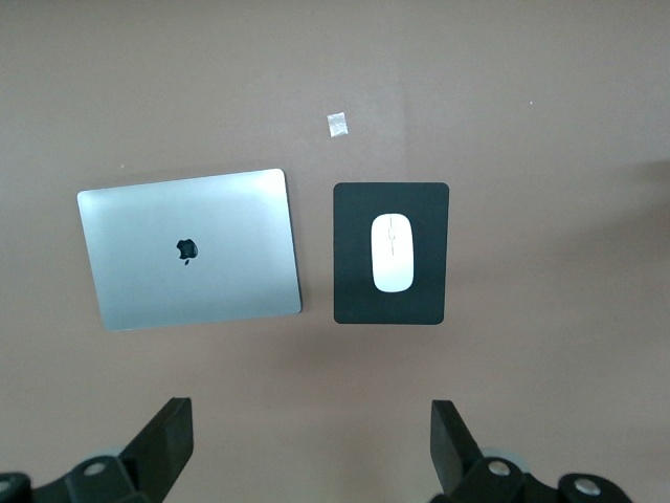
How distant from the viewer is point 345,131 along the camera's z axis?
1.855 feet

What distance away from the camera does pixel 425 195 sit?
576 mm

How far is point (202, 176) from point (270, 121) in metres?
0.13

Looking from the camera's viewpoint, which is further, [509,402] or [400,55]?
[509,402]

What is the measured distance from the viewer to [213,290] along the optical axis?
0.60 metres

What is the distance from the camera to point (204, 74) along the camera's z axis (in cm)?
55.9

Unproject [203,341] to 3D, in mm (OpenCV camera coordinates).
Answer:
(-207, 131, 623)

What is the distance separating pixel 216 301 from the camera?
602 millimetres

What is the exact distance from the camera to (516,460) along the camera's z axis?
0.64 metres

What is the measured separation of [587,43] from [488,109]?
152mm

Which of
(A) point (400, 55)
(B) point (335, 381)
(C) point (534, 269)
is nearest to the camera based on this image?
(A) point (400, 55)

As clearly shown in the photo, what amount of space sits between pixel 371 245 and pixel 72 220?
17.49 inches

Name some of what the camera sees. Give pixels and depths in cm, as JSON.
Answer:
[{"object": "small pale scrap", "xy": [335, 124], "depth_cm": 56.4}]

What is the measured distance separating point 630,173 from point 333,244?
0.43m

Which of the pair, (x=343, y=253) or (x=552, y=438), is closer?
(x=343, y=253)

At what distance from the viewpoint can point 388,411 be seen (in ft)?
2.08

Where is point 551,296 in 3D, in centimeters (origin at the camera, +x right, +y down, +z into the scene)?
(31.4, 5.9, 59.5)

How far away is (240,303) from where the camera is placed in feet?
1.97
